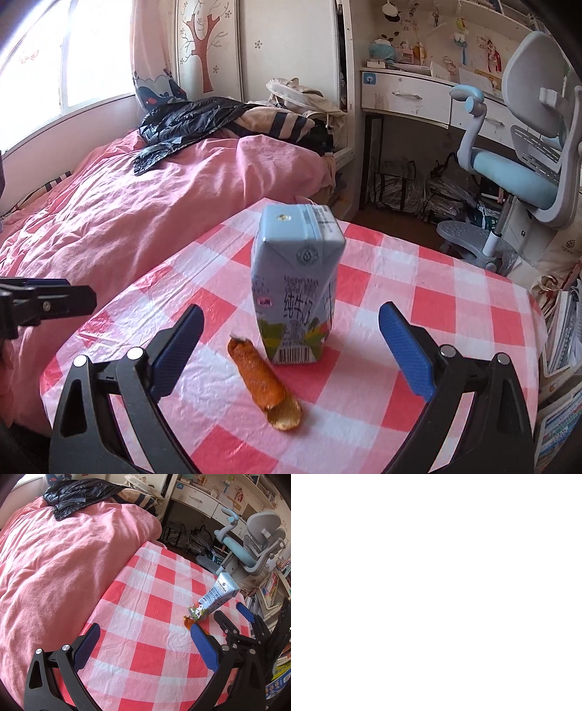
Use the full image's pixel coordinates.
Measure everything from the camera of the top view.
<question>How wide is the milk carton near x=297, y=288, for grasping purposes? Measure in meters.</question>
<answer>Probably around 0.052 meters.</answer>
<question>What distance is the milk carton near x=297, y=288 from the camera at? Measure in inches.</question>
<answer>Depth: 5.1 inches.</answer>
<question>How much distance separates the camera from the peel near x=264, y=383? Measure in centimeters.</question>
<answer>Its depth is about 14.6 centimeters.</answer>
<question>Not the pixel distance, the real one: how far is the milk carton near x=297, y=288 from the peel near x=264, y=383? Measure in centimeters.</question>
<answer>8.5 centimeters or so.</answer>
